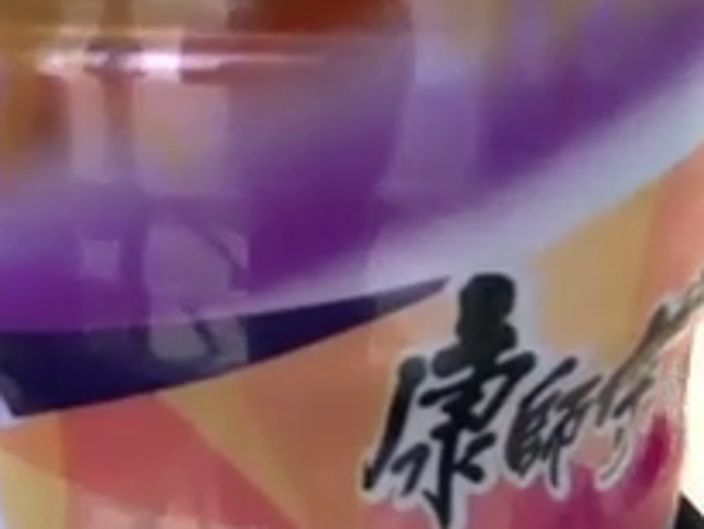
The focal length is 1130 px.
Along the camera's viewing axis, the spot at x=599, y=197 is seven centimetres out.
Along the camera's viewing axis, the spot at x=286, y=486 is six centimetres out.
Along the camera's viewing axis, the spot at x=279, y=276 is six centimetres out.
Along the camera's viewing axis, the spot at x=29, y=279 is six centimetres out.
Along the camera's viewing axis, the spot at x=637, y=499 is eight centimetres out.
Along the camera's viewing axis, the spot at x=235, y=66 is six centimetres out.
